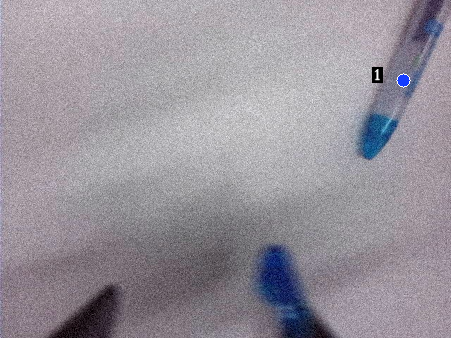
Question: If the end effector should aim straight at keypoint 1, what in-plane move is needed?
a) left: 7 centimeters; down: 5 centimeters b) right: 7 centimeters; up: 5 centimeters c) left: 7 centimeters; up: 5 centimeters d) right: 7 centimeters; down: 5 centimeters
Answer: b

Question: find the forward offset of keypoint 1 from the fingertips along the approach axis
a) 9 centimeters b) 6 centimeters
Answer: b

